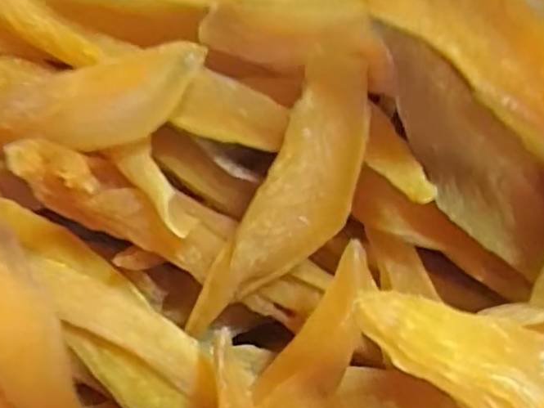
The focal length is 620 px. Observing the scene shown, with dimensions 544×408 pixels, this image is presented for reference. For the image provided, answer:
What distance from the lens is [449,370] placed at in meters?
0.088

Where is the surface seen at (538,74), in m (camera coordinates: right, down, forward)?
(0.040, -0.019, 0.091)

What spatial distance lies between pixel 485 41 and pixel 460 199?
1.53 inches

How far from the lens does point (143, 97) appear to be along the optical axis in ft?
0.339

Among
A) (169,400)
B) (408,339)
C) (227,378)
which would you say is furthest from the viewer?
(169,400)

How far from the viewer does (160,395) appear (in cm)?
13.1

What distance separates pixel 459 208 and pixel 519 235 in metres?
0.016

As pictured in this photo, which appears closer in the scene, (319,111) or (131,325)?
(319,111)

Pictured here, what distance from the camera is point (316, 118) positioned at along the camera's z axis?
0.330 ft

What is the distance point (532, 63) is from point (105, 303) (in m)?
0.088

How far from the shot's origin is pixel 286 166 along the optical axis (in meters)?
0.108

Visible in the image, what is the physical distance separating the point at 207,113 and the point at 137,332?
0.045 m

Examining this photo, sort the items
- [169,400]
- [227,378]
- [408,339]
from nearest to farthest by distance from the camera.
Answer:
[408,339]
[227,378]
[169,400]

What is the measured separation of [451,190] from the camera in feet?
0.385

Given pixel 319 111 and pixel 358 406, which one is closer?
pixel 319 111

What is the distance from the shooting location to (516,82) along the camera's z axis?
9.2 cm

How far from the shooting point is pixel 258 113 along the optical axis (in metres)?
0.115

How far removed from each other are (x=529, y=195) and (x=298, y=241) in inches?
1.76

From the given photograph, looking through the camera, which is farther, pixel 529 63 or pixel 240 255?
pixel 240 255

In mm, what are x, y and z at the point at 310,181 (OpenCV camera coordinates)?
(7, -4, 110)

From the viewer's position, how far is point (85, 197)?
107 mm

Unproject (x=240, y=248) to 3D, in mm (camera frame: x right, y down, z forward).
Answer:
(-6, 9, 119)

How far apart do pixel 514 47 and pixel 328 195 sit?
4.1cm
